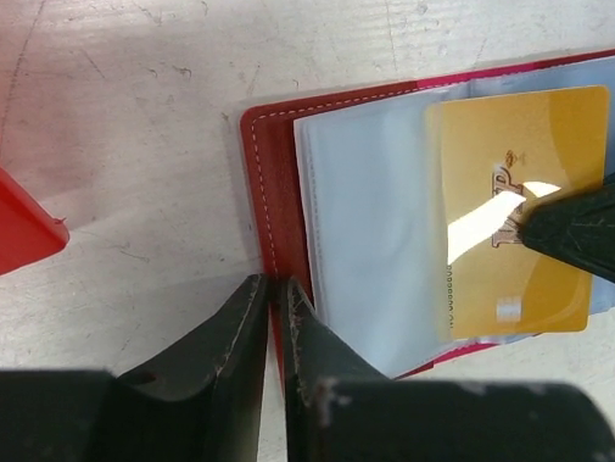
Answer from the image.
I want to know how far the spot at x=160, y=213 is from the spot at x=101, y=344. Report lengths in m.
About 0.043 metres
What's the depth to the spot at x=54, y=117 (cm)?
About 12.0 centimetres
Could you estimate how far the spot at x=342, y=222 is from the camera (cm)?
About 15.0 centimetres
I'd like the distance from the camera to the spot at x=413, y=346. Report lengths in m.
About 0.170 metres
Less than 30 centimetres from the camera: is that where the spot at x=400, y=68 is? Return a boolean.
True
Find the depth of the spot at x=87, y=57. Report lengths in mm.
About 119 millimetres
